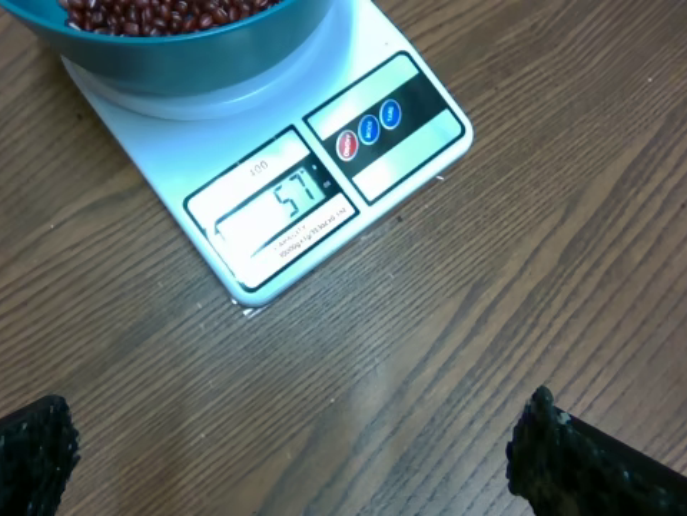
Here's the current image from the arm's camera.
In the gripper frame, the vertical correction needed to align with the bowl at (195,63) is 6.2 centimetres up.
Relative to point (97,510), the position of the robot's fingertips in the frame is higher.
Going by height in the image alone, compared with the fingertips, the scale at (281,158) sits higher.
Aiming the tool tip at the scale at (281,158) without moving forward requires 1.1 centimetres to the left and 1.6 centimetres up.
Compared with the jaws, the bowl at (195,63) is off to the left.
